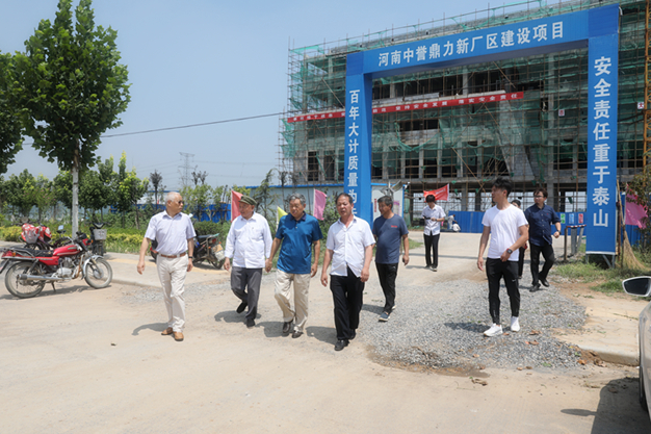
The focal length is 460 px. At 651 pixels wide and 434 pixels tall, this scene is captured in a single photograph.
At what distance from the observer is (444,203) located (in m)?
32.2

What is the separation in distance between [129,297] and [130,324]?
6.97ft

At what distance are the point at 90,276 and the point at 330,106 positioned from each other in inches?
1176

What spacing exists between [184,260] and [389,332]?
103 inches

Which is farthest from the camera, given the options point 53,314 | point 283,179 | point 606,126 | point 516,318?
point 283,179

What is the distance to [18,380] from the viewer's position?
392 centimetres

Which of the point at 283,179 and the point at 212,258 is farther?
the point at 283,179

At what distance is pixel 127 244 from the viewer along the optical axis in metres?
15.6

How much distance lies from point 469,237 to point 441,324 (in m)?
17.1

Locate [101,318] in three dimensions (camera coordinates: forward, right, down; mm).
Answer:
(6343, -3101, 1410)

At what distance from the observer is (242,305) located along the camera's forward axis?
635 cm

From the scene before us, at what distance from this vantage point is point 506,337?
16.8 feet

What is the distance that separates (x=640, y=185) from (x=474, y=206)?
21429 mm

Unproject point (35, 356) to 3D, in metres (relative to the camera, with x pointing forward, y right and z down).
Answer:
(4.62, -2.92, 1.40)

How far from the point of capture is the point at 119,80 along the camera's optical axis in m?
11.7

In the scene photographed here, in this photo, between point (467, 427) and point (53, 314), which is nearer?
point (467, 427)

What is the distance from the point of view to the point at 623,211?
1162cm

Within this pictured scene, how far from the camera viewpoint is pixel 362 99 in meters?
13.8

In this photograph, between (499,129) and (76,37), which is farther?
(499,129)

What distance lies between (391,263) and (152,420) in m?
3.78

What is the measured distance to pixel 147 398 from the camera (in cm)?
355

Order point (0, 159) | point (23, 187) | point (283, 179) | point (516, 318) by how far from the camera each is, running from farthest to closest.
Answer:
1. point (283, 179)
2. point (23, 187)
3. point (0, 159)
4. point (516, 318)

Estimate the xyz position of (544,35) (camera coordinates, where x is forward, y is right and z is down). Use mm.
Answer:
(11331, 5426, -4485)
